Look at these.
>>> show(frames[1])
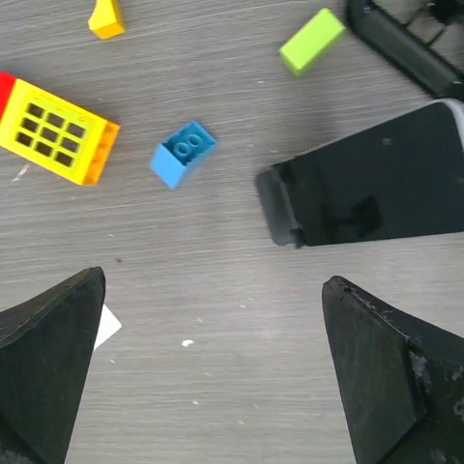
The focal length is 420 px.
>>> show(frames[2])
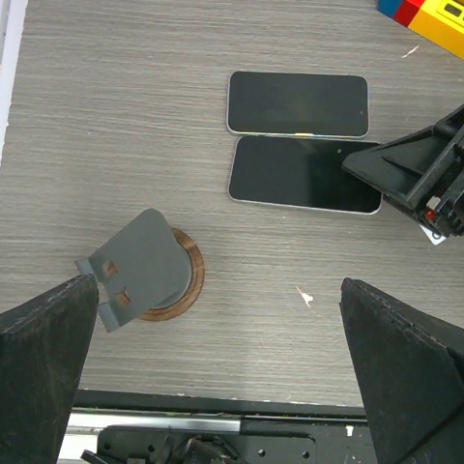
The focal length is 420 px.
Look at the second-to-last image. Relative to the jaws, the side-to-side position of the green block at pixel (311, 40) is 0.08 m to the right.
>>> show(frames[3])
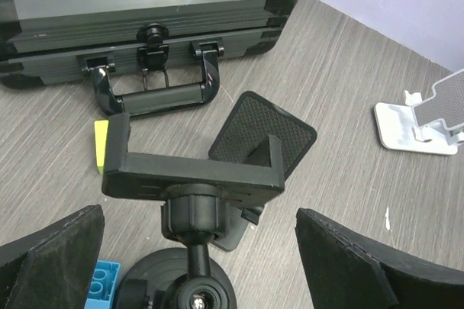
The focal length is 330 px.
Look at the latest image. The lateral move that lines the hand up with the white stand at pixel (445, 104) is 0.28 m to the right.
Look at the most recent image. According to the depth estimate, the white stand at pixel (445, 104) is 0.38 m from the camera.
